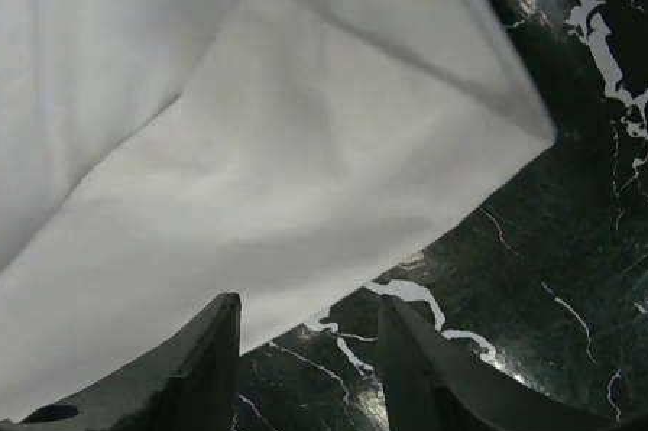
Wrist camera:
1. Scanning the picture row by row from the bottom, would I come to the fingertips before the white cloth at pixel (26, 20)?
Yes.
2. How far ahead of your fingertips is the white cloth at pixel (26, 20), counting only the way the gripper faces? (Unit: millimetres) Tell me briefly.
Around 131 millimetres forward.
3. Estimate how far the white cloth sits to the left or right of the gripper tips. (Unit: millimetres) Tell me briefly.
My estimate is 113 millimetres to the left.
